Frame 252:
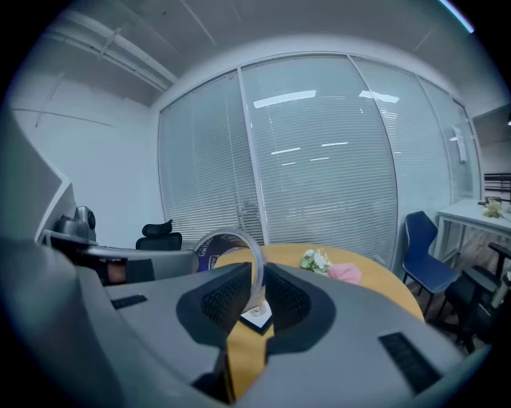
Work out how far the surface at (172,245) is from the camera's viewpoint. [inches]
about 35.2 in

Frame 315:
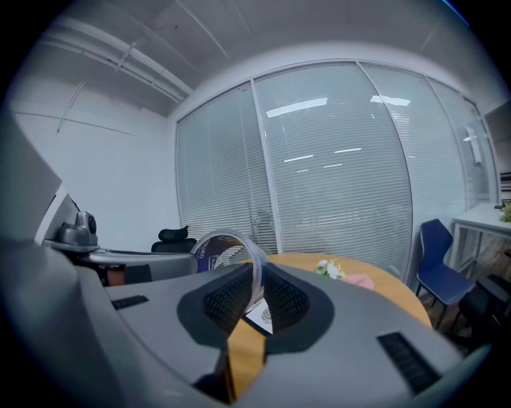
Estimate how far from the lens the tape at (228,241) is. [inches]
about 5.5 in

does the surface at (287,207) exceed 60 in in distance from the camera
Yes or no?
no

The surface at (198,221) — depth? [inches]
about 45.7 in

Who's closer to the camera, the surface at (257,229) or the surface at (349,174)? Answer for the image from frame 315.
the surface at (349,174)

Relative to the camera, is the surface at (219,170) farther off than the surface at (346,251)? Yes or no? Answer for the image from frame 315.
yes

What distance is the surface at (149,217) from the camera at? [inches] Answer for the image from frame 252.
about 40.0 in

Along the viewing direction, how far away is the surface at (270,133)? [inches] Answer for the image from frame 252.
about 31.6 in

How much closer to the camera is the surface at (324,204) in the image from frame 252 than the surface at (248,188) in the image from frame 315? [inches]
7.7 in

